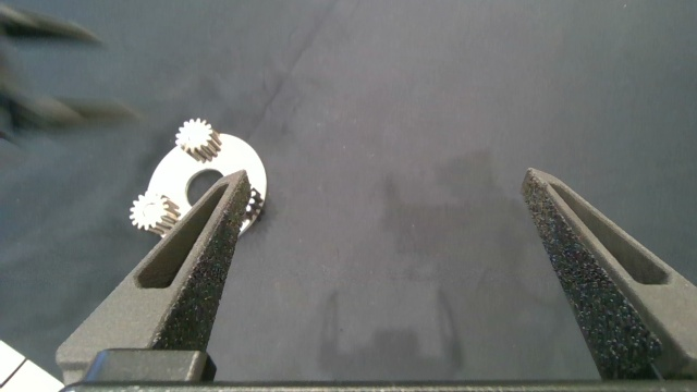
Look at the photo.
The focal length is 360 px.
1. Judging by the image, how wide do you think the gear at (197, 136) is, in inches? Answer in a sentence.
A gripper closing on the gear at (197, 136) needs an opening of about 1.8 inches.
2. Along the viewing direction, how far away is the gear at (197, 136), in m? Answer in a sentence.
The distance from the camera to the gear at (197, 136) is 0.388 metres.
